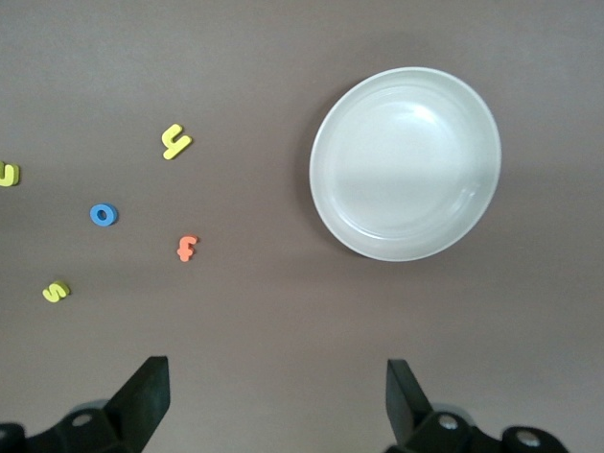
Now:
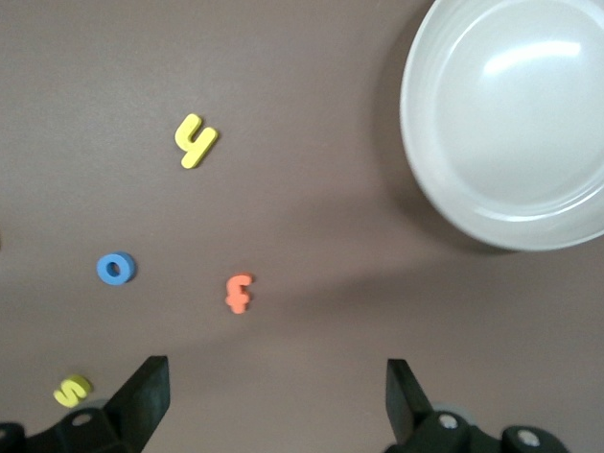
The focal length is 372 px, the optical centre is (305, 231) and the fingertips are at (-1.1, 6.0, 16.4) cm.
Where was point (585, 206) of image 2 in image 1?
[410, 241]
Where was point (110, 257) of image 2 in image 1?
[101, 206]
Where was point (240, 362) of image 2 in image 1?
[179, 293]
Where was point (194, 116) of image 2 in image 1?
[177, 126]
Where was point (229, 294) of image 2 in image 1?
[180, 247]
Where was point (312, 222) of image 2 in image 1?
[244, 212]
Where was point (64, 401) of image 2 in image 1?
[50, 298]
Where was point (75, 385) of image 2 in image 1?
[59, 288]
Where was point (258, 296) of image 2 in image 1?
[199, 252]
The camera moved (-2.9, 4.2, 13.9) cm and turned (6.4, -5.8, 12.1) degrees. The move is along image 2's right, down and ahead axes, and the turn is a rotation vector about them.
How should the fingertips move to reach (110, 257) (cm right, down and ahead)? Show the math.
In image 1: (101, 206)
Lens distortion: small
With the camera's turn undone = (101, 206) rotated by (-6.4, 5.8, -12.1) degrees = (150, 285)
Shift in x = 150 - 110 = 40 px
Pixels from centre = 150 - 305 = -155 px
Depth = (focal length * move right - pixels from centre * move ahead) / shift = (372 * (-2.9) - (-155) * 13.9) / 40 = (-1078.8 - (-2154.5)) / 40 = 1075.7 / 40 = 26.9 cm
Right of the camera = (x - centre x) * depth / focal length = (110 - 305) * 26.9 / 372 = -14.1 cm
Down from the camera = (y - centre y) * depth / focal length = (257 - 231) * 26.9 / 372 = 1.9 cm
Offset = (right, down, depth) - fingertips = (-14.1, 1.9, 26.9) - (-1.1, 6.0, 16.4) = (-13.0, -4.1, 10.5) cm
Is that point where the fingertips would close? no
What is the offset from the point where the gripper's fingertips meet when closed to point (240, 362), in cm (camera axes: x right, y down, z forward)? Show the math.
In image 1: (179, 293)
Lens distortion: small
With the camera's turn undone = (179, 293) rotated by (-6.4, 5.8, -12.1) degrees = (237, 356)
Shift in y = 356 - 362 = -6 px, too small to triangulate
Depth by eye ≈ 30.1 cm
Right of the camera = (x - centre x) * depth / focal length = (240 - 305) * 30.1 / 372 = -5.3 cm
Down from the camera = (y - centre y) * depth / focal length = (362 - 231) * 30.1 / 372 = 10.6 cm
Offset = (right, down, depth) - fingertips = (-5.3, 10.6, 30.1) - (-1.1, 6.0, 16.4) = (-4.2, 4.6, 13.7) cm
Is that point where the fingertips would close? no
